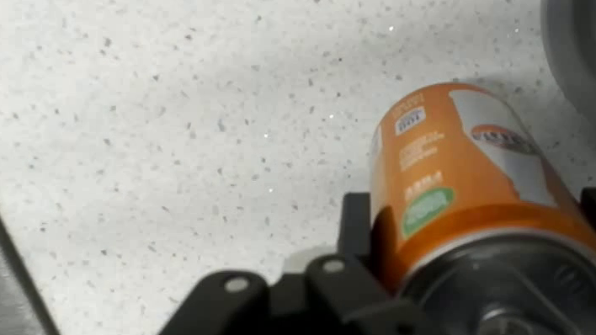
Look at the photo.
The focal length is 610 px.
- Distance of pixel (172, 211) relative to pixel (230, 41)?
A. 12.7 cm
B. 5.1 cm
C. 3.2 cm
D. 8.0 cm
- D
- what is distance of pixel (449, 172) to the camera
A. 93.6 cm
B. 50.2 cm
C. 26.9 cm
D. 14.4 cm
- D
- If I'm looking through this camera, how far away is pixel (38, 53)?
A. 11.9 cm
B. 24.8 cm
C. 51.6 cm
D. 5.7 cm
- B
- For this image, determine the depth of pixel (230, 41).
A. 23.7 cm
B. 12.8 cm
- A
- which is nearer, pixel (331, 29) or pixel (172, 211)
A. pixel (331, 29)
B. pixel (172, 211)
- A
